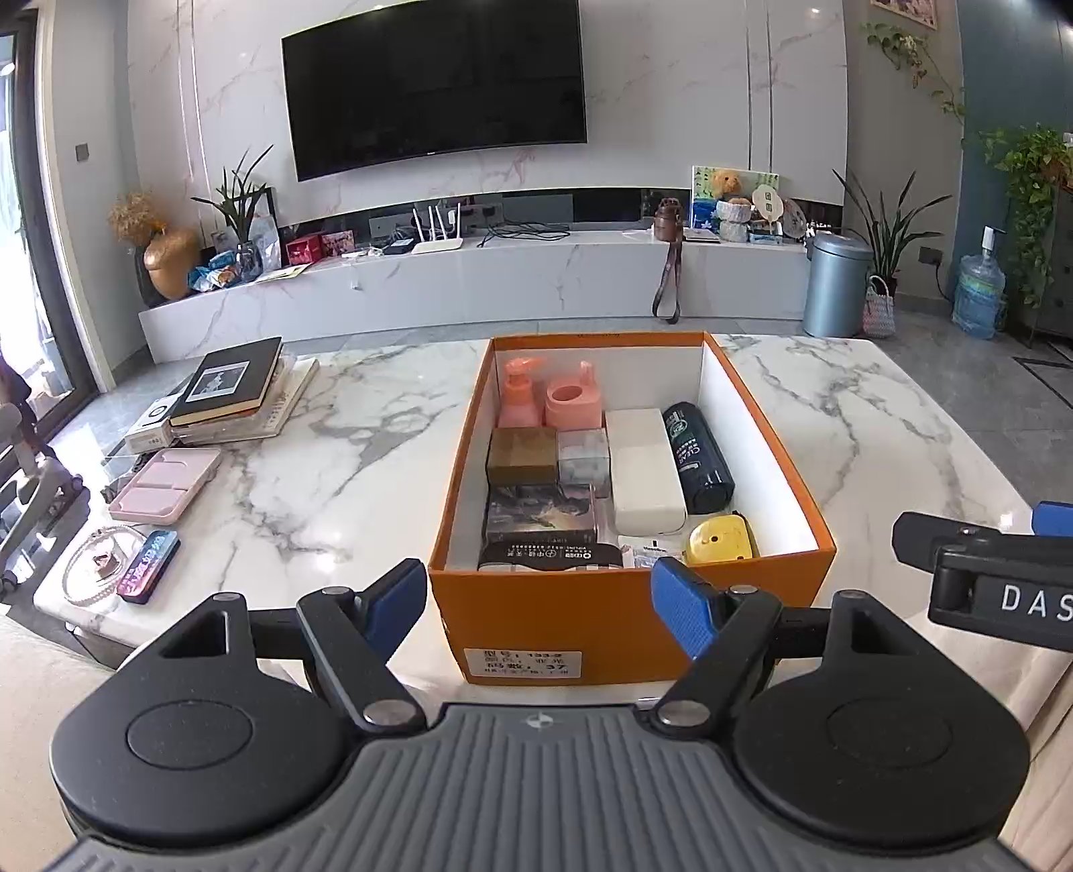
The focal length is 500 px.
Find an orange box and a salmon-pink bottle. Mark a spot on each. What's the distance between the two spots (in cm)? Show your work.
Orange box: at (594, 622), depth ~ 25.6 cm
Salmon-pink bottle: at (520, 410), depth ~ 45.8 cm
Gap in the image plane ~ 13.6 cm
Depth gap = 45.8 - 25.6 = 20.2 cm
Distance = sqrt(gap in the image plane**2 + depth gap**2) = sqrt(13.6**2 + 20.2**2) = 24.4 cm
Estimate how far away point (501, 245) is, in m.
1.797
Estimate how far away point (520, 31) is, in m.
1.387
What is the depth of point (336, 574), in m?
0.400
